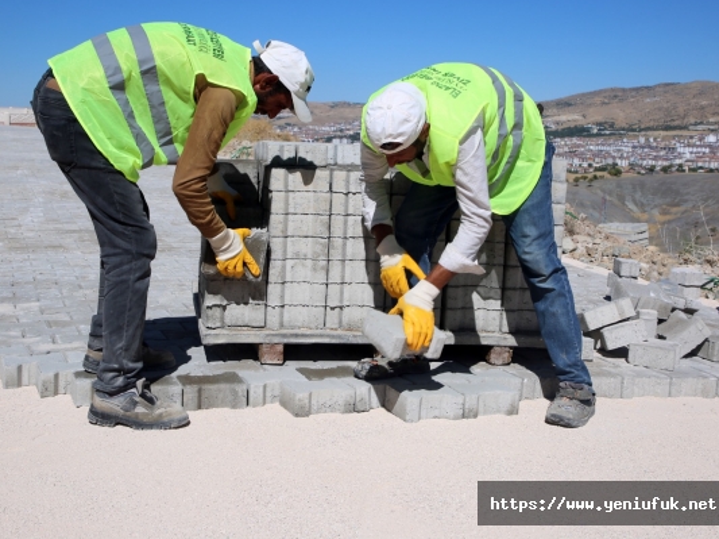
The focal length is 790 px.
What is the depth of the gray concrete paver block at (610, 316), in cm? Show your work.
Endpoints: (580, 323), (633, 305)
Real size ≈ 34.2 cm
Apparent size = √((633 − 580)² + (323 − 305)²) = 56 px
Distance from the camera = focal length × real size ÷ apparent size = 790 × 34.2 ÷ 56 = 482.5 cm
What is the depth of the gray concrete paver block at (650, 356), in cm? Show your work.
Endpoints: (627, 351), (679, 357)
Real size ≈ 31.5 cm
Apparent size = √((679 − 627)² + (357 − 351)²) = 52 px
Distance from the camera = focal length × real size ÷ apparent size = 790 × 31.5 ÷ 52 = 478.6 cm
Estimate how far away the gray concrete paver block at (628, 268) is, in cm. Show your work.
Endpoints: (613, 266), (640, 269)
Real size ≈ 24.8 cm
Apparent size = √((640 − 613)² + (269 − 266)²) = 27 px
Distance from the camera = focal length × real size ÷ apparent size = 790 × 24.8 ÷ 27 = 725.6 cm
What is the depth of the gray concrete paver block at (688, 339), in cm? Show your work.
Endpoints: (670, 318), (697, 347)
Real size ≈ 25.1 cm
Apparent size = √((697 − 670)² + (347 − 318)²) = 40 px
Distance from the camera = focal length × real size ÷ apparent size = 790 × 25.1 ÷ 40 = 495.7 cm
